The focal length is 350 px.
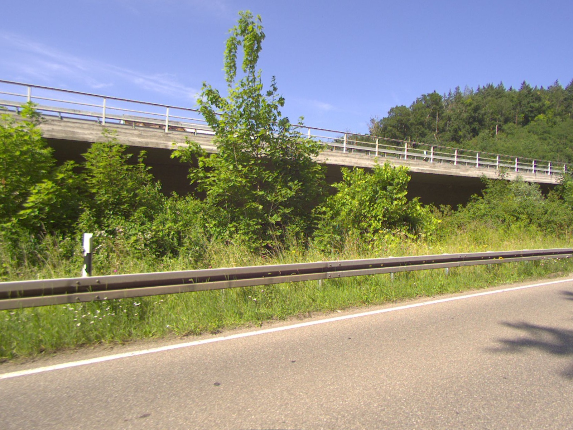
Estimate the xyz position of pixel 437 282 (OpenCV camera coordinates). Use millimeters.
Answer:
(3219, 1391, 7674)

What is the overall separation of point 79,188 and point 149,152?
275 inches

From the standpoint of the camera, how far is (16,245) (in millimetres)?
7399

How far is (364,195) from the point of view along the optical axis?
490 inches

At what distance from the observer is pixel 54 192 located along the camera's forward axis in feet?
28.0

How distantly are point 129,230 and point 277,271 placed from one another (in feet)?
13.7

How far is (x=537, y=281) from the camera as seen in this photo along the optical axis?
29.6 ft

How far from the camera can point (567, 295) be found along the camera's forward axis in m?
7.35

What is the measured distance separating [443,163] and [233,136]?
18.0 metres

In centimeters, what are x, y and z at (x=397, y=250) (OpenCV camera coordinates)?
(269, 83, 865)

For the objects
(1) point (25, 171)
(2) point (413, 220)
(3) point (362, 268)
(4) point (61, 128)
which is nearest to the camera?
(3) point (362, 268)

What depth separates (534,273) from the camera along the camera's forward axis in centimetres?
984

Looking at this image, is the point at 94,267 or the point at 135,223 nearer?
the point at 94,267

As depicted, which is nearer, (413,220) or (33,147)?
(33,147)

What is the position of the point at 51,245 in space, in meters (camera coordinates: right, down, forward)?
(-4.84, 0.60, 7.09)

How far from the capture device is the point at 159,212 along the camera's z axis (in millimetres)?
8635

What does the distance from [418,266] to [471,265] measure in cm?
220

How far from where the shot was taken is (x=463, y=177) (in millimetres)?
27591

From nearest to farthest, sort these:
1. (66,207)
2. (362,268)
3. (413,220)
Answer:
(362,268) < (66,207) < (413,220)

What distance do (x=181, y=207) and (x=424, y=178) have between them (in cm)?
2126

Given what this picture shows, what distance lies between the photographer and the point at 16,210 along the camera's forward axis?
7.33 meters

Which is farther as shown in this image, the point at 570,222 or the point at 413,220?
the point at 570,222

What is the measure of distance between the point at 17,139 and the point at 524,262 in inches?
511
